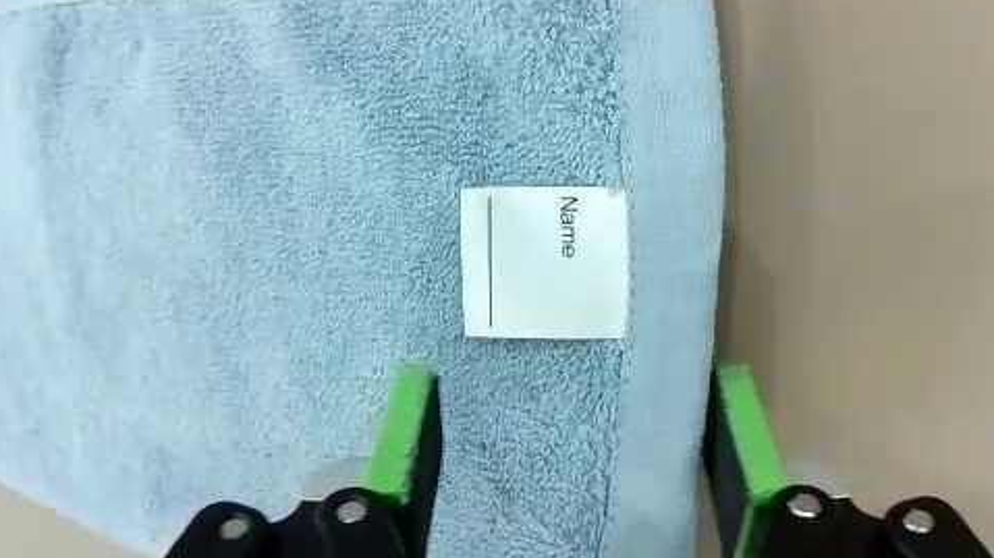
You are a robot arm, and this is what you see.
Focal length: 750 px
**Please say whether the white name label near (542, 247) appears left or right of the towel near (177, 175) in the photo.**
right

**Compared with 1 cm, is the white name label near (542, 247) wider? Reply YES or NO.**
YES.

